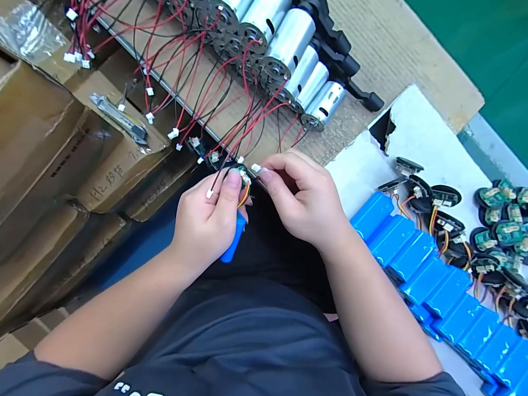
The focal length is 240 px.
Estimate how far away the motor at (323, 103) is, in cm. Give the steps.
Edges: (338, 83), (308, 129)
Physical span parallel to the image plane ≈ 7.4 cm
Span in the image = √((338 - 308)² + (129 - 83)²) = 55 px
Depth = focal length · physical span / span in the image = 240 · 7.4 / 55 = 32.3 cm
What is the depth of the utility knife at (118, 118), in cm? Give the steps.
Edges: (91, 93), (147, 144)
Physical span parallel to the image plane ≈ 17.0 cm
Span in the image = √((147 - 91)² + (144 - 93)²) = 76 px
Depth = focal length · physical span / span in the image = 240 · 17.0 / 76 = 53.7 cm
